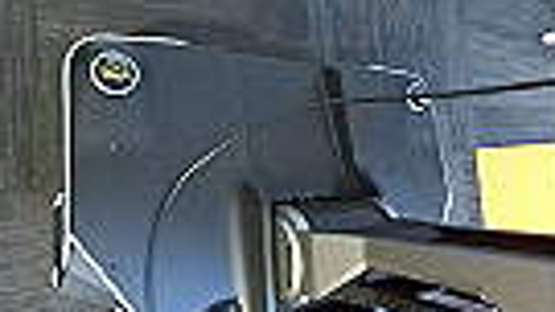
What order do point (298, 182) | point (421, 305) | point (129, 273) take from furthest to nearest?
point (298, 182), point (129, 273), point (421, 305)

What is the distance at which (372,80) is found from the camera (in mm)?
681

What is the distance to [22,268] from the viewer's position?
0.621m

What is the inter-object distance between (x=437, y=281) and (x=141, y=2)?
748mm

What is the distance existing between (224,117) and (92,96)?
0.543 ft

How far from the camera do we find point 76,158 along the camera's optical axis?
42.5 centimetres

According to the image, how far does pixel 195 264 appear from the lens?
1.499 ft

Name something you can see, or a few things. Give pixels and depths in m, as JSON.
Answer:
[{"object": "yellow-orange square", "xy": [524, 186], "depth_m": 1.295}]

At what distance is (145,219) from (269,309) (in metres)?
0.190

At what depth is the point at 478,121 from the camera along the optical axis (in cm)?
122.6

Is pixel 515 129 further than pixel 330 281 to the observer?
Yes

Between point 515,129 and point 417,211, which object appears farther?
point 515,129

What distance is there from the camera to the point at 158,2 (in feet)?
2.553

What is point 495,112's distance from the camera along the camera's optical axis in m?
1.269

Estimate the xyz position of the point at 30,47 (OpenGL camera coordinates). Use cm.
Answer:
(-43.6, 19.3, -66.3)

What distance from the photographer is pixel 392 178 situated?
2.133 ft

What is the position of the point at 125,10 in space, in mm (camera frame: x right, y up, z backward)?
(-302, 291, -745)

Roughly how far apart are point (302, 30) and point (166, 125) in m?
0.575
